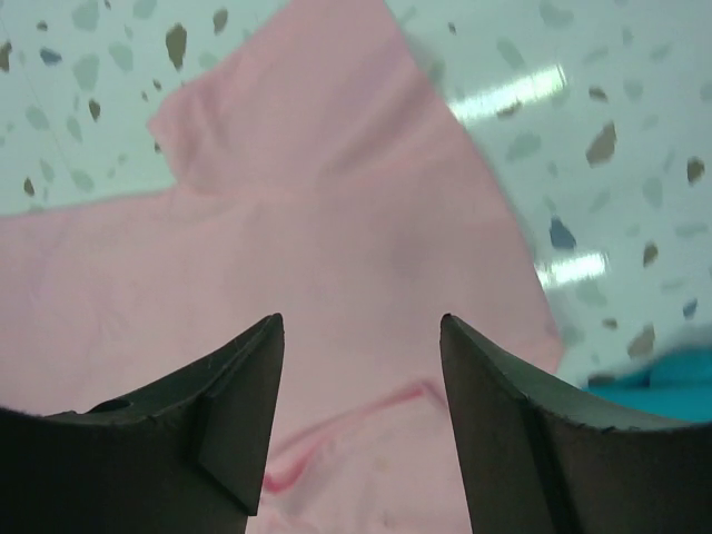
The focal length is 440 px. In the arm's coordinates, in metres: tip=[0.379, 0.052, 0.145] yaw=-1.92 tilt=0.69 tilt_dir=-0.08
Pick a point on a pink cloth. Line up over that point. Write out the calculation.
Pink cloth: at (335, 203)
Where the gripper would land: (406, 259)
Offset right in the image ≈ -0.044 m
Offset up in the image ≈ 0.034 m
Image right, in the arm's axes = (cos(yaw), sin(yaw)) = (cos(-1.92), sin(-1.92)) = (-0.342, -0.940)
Image up, in the arm's axes = (-sin(yaw), cos(yaw)) = (0.940, -0.342)
Move = offset right × image right + offset up × image up = -0.044 × (-0.342, -0.940) + 0.034 × (0.940, -0.342) = (0.047, 0.030) m
Target = tip + move = (0.379, 0.052) + (0.047, 0.030) = (0.426, 0.082) m
Distance to move = √(0.047² + 0.030²) = 0.056 m
Lined up already (within 0.02 m)? 0.056 ≥ 0.02, so no
